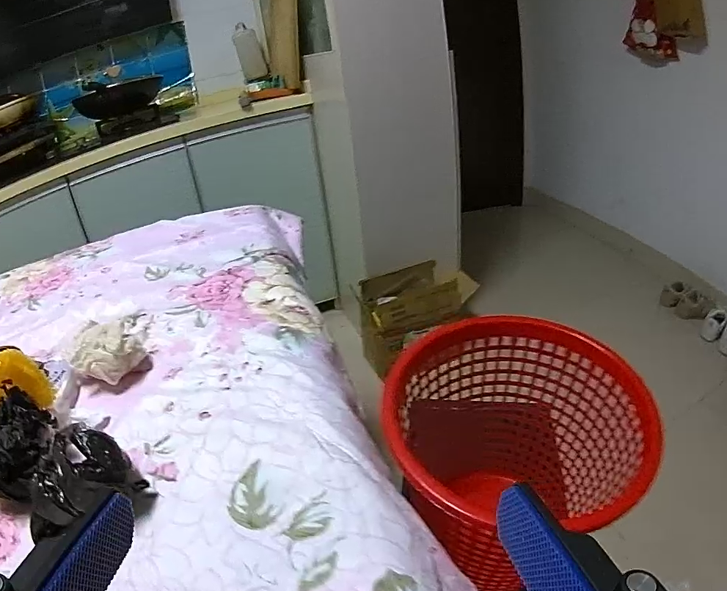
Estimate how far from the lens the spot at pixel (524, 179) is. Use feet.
8.2 ft

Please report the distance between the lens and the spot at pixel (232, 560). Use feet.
0.6 ft

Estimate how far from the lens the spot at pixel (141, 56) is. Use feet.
4.7 ft

